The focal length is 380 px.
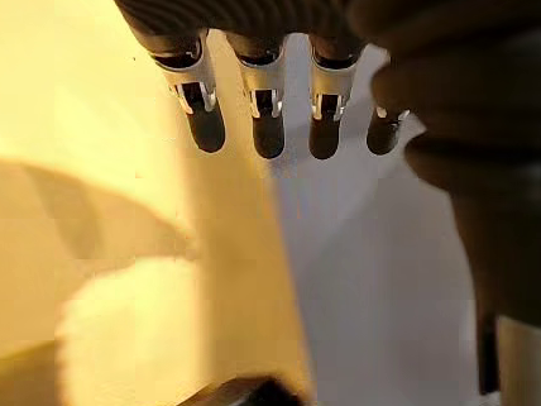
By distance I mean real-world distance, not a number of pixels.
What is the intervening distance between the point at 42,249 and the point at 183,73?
0.257ft

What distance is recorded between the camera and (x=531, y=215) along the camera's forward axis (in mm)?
46

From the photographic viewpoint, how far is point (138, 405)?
0.512 feet

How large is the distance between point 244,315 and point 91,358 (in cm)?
12.8

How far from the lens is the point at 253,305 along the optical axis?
0.912 feet

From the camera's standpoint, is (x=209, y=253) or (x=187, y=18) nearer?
(x=187, y=18)

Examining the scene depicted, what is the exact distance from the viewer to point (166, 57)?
11.2 cm

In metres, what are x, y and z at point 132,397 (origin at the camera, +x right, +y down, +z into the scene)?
(-0.054, 0.077, 0.155)

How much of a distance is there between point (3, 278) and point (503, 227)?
0.449ft

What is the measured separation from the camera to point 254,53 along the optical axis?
123mm

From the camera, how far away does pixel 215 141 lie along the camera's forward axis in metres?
0.161

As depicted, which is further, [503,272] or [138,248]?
[138,248]

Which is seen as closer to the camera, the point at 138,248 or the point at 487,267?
the point at 487,267

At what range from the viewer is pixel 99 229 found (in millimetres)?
164

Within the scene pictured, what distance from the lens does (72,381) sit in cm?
13.4

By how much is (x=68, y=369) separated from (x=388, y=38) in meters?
0.141

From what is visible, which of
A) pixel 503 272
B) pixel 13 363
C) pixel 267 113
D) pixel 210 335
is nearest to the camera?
pixel 503 272

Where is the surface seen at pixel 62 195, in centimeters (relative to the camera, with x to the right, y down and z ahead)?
(-7.8, -0.3, 15.3)

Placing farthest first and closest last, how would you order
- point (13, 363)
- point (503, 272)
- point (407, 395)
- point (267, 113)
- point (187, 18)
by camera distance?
1. point (407, 395)
2. point (267, 113)
3. point (13, 363)
4. point (187, 18)
5. point (503, 272)

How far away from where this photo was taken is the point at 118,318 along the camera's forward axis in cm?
16.0

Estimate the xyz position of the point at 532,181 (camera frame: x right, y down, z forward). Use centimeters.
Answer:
(3.3, -0.3, 4.5)

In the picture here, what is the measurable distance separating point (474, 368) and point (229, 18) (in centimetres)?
60.7

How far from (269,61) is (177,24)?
4.8cm
